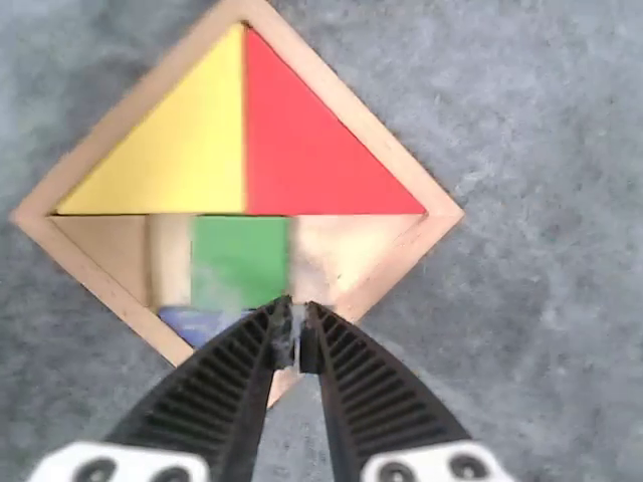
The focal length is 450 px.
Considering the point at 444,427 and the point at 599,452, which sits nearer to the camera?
the point at 444,427

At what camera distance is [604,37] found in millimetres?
184

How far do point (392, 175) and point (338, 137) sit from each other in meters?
0.026

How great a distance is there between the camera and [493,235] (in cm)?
18.7

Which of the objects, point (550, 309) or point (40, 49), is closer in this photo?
point (40, 49)

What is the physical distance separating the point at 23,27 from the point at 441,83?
15.9 cm

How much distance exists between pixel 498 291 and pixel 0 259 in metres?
0.197

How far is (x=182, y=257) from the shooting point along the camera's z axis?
0.567ft

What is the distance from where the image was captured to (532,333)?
192 mm

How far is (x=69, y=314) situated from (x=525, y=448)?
0.197 m

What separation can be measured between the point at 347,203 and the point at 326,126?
0.031m

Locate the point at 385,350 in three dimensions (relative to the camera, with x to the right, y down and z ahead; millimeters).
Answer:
(13, 27, 111)

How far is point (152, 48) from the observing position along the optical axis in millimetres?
171

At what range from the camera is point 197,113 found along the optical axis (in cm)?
16.8

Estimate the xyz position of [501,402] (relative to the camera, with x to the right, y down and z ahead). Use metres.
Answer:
(0.072, 0.068, 0.194)

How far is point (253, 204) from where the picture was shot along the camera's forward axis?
17.1cm

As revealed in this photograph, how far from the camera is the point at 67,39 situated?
0.551 feet

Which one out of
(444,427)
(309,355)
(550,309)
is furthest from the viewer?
(550,309)

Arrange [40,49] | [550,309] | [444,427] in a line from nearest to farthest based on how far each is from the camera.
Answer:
[444,427], [40,49], [550,309]

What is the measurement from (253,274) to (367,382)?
0.280 feet

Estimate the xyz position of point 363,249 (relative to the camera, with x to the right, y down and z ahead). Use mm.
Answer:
(12, 3, 180)

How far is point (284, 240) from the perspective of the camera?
17.5 centimetres
